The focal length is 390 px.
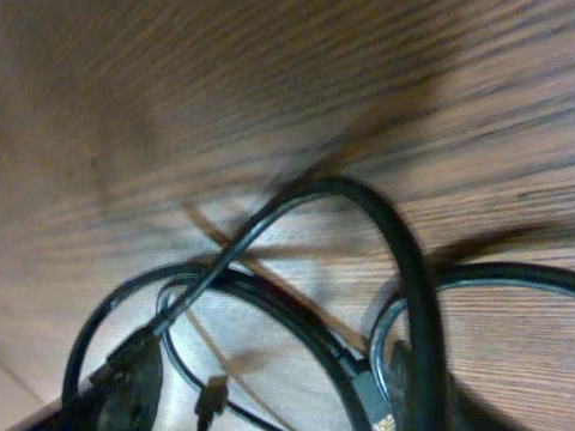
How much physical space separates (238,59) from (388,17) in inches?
1.59

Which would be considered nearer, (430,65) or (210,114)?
(430,65)

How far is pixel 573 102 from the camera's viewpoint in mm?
72

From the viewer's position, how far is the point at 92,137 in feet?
0.514

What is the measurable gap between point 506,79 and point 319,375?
0.474 ft

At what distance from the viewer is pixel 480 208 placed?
0.303 ft

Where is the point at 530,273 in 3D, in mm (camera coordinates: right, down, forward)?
(58, 14, 93)

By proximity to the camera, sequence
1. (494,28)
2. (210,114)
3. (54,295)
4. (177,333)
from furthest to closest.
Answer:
(54,295) → (177,333) → (210,114) → (494,28)

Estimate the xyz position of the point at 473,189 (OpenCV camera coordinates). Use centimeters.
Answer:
(4.3, -0.6, 9.1)

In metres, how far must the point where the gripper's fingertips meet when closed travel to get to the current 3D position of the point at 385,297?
0.046

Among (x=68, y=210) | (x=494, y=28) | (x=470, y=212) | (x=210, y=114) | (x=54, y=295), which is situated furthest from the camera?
(x=54, y=295)

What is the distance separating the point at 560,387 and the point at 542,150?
0.076 metres

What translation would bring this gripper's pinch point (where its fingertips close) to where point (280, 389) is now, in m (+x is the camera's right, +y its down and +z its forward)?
(-0.001, 0.058, 0.112)

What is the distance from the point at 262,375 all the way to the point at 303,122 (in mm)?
152

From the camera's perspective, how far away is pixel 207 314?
19.7 cm

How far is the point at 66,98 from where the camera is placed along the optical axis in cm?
15.1

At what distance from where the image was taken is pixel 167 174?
5.73 inches

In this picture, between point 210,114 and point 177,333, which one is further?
point 177,333

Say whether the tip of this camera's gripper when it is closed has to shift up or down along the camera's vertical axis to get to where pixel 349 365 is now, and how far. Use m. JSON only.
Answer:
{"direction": "down", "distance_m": 0.023}

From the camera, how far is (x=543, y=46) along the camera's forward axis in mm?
69

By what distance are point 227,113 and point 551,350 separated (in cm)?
11.2

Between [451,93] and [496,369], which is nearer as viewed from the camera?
[451,93]

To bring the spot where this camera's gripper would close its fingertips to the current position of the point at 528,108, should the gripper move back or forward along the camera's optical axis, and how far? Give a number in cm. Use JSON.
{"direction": "back", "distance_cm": 1.9}

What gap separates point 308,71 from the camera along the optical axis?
0.306 ft

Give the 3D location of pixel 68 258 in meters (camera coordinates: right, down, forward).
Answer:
(-0.145, 0.028, 0.254)

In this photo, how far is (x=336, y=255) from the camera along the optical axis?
126 mm

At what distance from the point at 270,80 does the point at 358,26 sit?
0.027 metres
